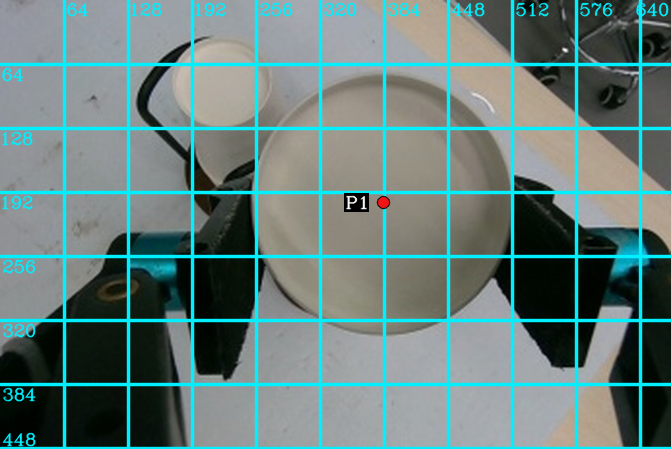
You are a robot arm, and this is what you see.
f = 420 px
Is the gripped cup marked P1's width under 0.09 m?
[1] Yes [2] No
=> 1
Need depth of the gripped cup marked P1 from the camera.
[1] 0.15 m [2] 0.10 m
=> 2
